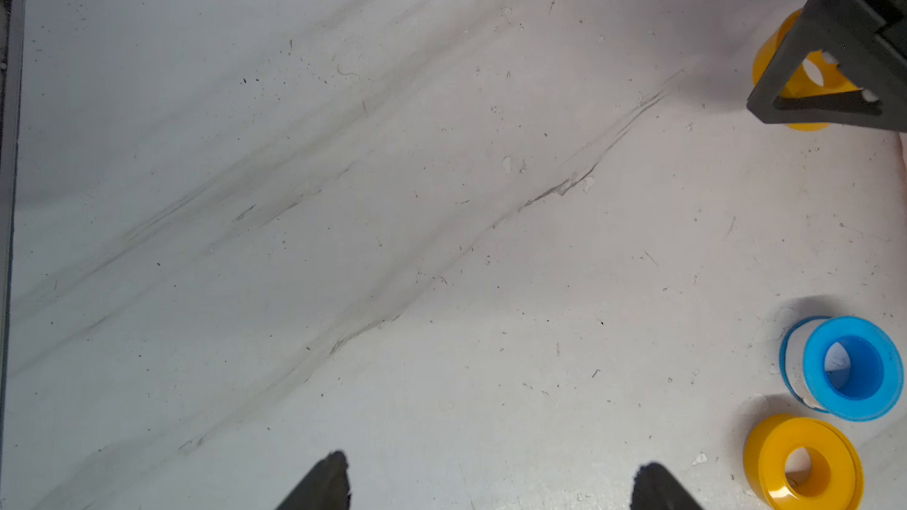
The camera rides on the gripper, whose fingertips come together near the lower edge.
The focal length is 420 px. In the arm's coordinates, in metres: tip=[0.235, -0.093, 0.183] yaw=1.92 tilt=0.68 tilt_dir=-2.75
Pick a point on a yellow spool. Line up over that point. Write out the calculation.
Yellow spool: pixel (816, 504)
Spot straight below the gripper: (515, 398)
Error right in the picture ≈ 0.165 m
Error up in the picture ≈ -0.050 m
Picture right, in the arm's axes = (cos(yaw), sin(yaw)) = (cos(1.92), sin(1.92)) = (-0.342, 0.940)
Picture up, in the arm's axes = (-sin(yaw), cos(yaw)) = (-0.940, -0.342)
Move = error right * picture right + error up * picture up = 0.165 * (-0.342, 0.940) + (-0.050) * (-0.940, -0.342) = (-0.009, 0.172) m
Goal = tip + move = (0.235, -0.093) + (-0.009, 0.172) = (0.226, 0.079) m
Length of the move = sqrt((-0.009)^2 + 0.172^2) = 0.172 m
Already lined up (within 0.02 m)? 0.172 >= 0.02, so no
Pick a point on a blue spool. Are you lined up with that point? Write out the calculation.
Blue spool: pixel (856, 394)
Spot straight below the gripper: (515, 398)
Error right in the picture ≈ 0.195 m
Error up in the picture ≈ 0.004 m
Picture right, in the arm's axes = (cos(yaw), sin(yaw)) = (cos(1.92), sin(1.92)) = (-0.342, 0.940)
Picture up, in the arm's axes = (-sin(yaw), cos(yaw)) = (-0.940, -0.342)
Move = error right * picture right + error up * picture up = 0.195 * (-0.342, 0.940) + 0.004 * (-0.940, -0.342) = (-0.070, 0.182) m
Goal = tip + move = (0.235, -0.093) + (-0.070, 0.182) = (0.165, 0.089) m
Length of the move = sqrt((-0.070)^2 + 0.182^2) = 0.195 m
Lined up (within 0.02 m)? 0.195 >= 0.02, so no
